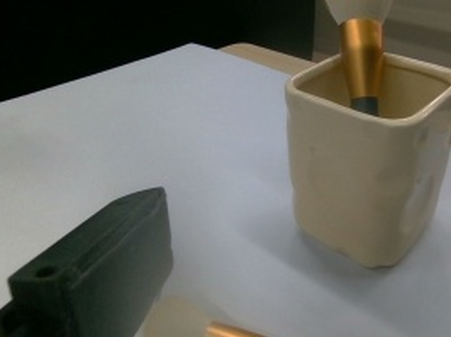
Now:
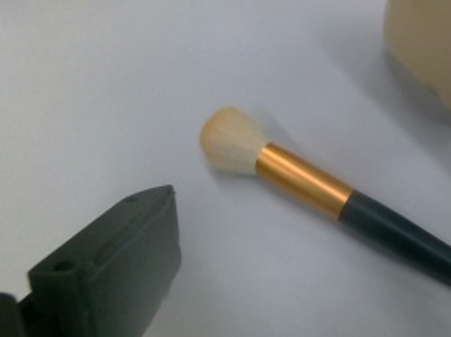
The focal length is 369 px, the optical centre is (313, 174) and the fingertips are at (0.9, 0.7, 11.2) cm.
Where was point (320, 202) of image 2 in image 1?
out of view
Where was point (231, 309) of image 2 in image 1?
out of view
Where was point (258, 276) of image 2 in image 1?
out of view
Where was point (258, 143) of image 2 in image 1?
[203, 322]
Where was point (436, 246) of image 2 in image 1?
out of view
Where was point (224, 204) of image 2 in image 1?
out of view
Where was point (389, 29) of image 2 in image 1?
[299, 213]
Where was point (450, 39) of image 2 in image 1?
[345, 209]
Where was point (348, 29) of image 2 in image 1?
[266, 221]
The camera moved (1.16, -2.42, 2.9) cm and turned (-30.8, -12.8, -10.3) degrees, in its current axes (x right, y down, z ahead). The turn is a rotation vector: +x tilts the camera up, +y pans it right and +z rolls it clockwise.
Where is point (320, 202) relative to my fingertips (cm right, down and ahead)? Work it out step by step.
Same point in image 1: out of view, so can't triangulate
Estimated depth ≈ 16.9 cm
Right of the camera = (x − centre x) × depth / focal length = (320 − 313) × 16.9 / 369 = 0.3 cm
Down from the camera = (y − centre y) × depth / focal length = (202 − 174) × 16.9 / 369 = 1.3 cm
Offset = (right, down, depth) − fingertips = (0.3, 1.3, 16.9) − (0.9, 0.7, 11.2) = (-0.6, 0.6, 5.7) cm
Would the fingertips close on that exact spot? no
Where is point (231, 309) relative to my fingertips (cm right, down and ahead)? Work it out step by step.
Same point in image 1: out of view, so can't triangulate
Estimated depth ≈ 16.7 cm
Right of the camera = (x − centre x) × depth / focal length = (231 − 313) × 16.7 / 369 = -3.7 cm
Down from the camera = (y − centre y) × depth / focal length = (309 − 174) × 16.7 / 369 = 6.1 cm
Offset = (right, down, depth) − fingertips = (-3.7, 6.1, 16.7) − (0.9, 0.7, 11.2) = (-4.6, 5.4, 5.5) cm
Would the fingertips close on that exact spot? no
